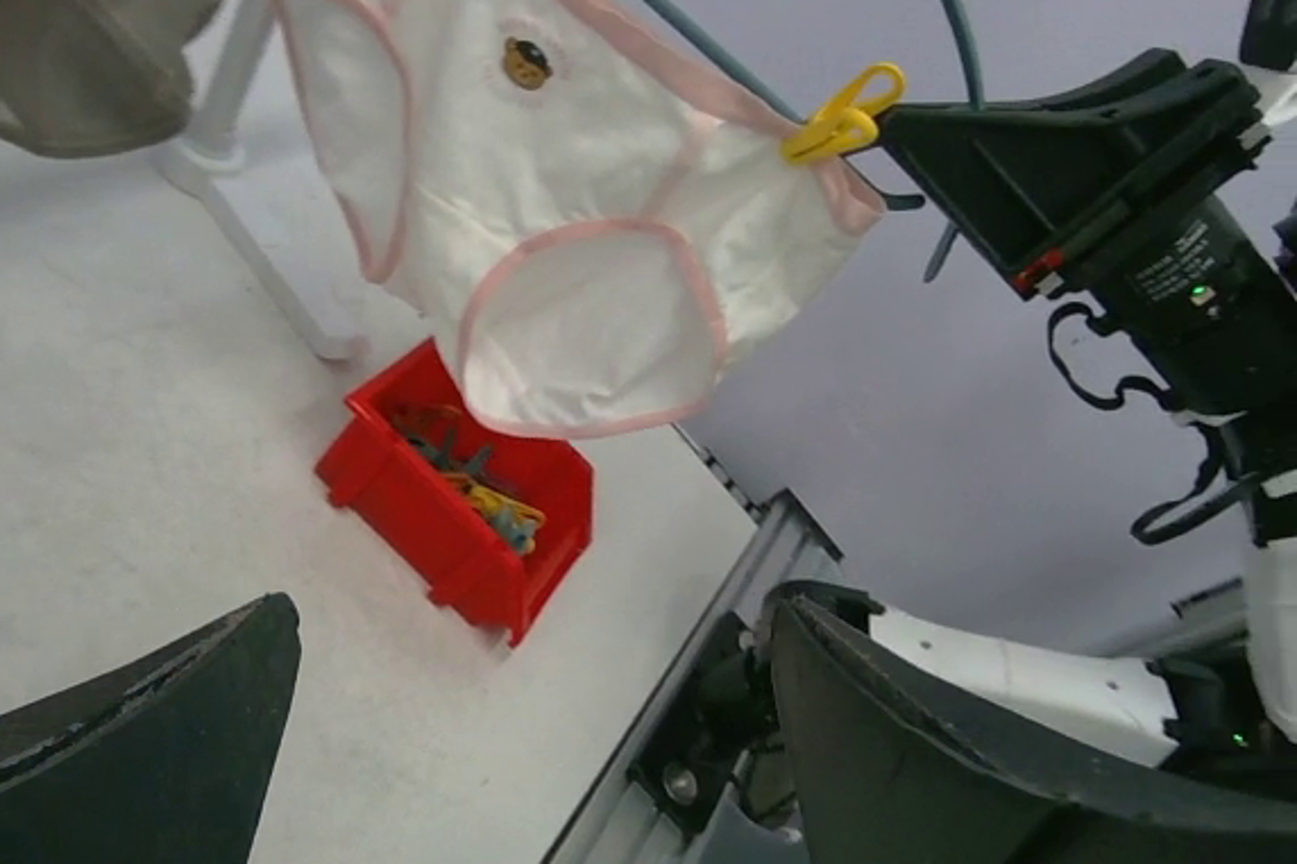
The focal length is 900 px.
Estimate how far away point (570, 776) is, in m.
0.569
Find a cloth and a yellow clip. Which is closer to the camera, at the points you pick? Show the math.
Cloth: pixel (599, 227), depth ≈ 39.4 cm
Yellow clip: pixel (840, 128), depth ≈ 34.5 cm
Compare the depths: 34.5 < 39.4
Closer: yellow clip
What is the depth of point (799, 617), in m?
0.134
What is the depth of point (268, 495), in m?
0.536
